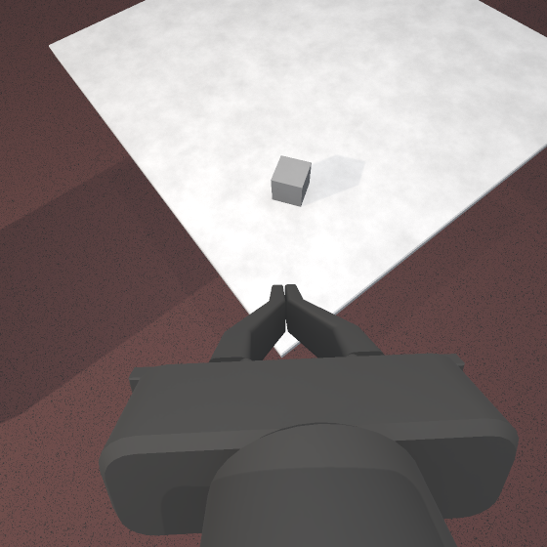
> What's the distance to the cube @ (290, 181) from the camera position?
16.8 inches.
> How far does the camera sit from the surface at (373, 301)?
45.6 inches.
> Need depth of the surface at (274, 131) from the camera.
20.6 inches.
> What's the camera depth reading for the surface at (525, 514)?
35.5 inches.
> From where the camera stands, is the surface at (296, 276) or the surface at (119, 281) closer?
The surface at (296, 276).
